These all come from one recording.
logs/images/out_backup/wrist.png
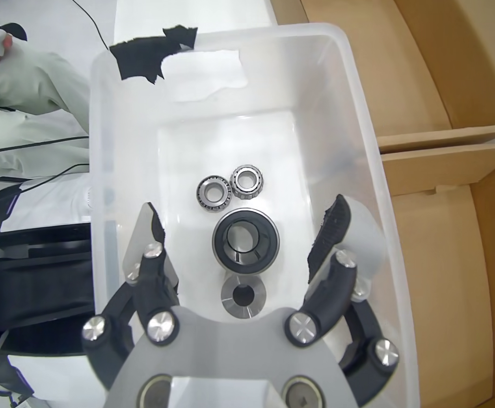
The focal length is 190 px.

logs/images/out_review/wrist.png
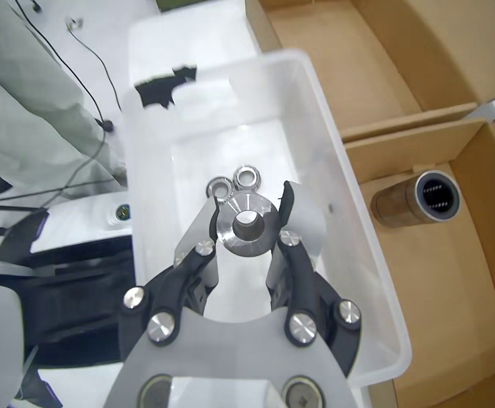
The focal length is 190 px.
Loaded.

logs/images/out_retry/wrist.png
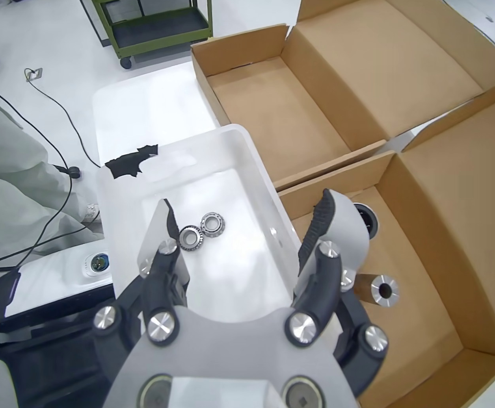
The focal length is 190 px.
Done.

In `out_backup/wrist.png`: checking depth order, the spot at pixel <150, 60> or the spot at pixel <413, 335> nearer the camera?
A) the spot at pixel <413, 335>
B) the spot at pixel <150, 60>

A) the spot at pixel <413, 335>

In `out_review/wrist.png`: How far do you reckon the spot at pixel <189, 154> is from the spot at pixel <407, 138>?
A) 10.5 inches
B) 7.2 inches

A) 10.5 inches

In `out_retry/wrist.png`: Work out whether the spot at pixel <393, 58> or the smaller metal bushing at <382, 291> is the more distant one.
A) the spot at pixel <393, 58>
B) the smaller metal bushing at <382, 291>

A) the spot at pixel <393, 58>

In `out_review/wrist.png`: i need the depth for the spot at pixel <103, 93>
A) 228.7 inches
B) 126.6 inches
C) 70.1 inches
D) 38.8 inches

D) 38.8 inches

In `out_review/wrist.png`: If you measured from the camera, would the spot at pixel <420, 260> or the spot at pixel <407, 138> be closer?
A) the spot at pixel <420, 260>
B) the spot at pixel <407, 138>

B) the spot at pixel <407, 138>

